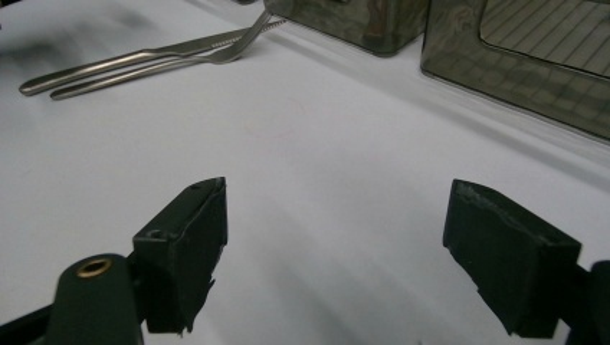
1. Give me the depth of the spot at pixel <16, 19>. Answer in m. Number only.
0.384
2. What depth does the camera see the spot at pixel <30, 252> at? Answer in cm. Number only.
16.0
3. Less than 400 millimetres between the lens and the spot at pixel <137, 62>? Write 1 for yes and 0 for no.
1
